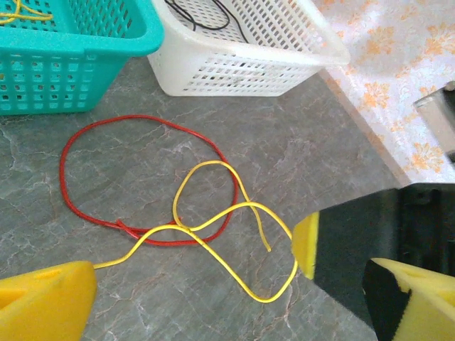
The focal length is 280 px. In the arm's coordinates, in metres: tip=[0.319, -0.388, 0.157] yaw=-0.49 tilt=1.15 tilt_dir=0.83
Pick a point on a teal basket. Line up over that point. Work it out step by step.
Teal basket: pixel (60, 63)
Where the gripper would land: (133, 325)
Offset right in the picture ≈ -0.092 m
Offset up in the picture ≈ 0.139 m
Picture right, in the arm's axes = (cos(yaw), sin(yaw)) = (cos(-0.49), sin(-0.49)) = (0.882, -0.471)
Picture up, in the arm's axes = (-sin(yaw), cos(yaw)) = (0.471, 0.882)
Move = offset right * picture right + offset up * picture up = -0.092 * (0.882, -0.471) + 0.139 * (0.471, 0.882) = (-0.016, 0.166) m
Goal = tip + move = (0.319, -0.388) + (-0.016, 0.166) = (0.303, -0.222) m
Distance to move = sqrt((-0.016)^2 + 0.166^2) = 0.167 m
Already lined up (within 0.02 m)? 0.167 >= 0.02, so no
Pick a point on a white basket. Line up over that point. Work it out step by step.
White basket: pixel (291, 38)
Where the gripper would land: (133, 325)
Offset right in the picture ≈ 0.142 m
Offset up in the picture ≈ 0.373 m
Picture right, in the arm's axes = (cos(yaw), sin(yaw)) = (cos(-0.49), sin(-0.49)) = (0.882, -0.471)
Picture up, in the arm's axes = (-sin(yaw), cos(yaw)) = (0.471, 0.882)
Move = offset right * picture right + offset up * picture up = 0.142 * (0.882, -0.471) + 0.373 * (0.471, 0.882) = (0.301, 0.262) m
Goal = tip + move = (0.319, -0.388) + (0.301, 0.262) = (0.620, -0.126) m
Distance to move = sqrt(0.301^2 + 0.262^2) = 0.399 m
Already lined up (within 0.02 m)? 0.399 >= 0.02, so no
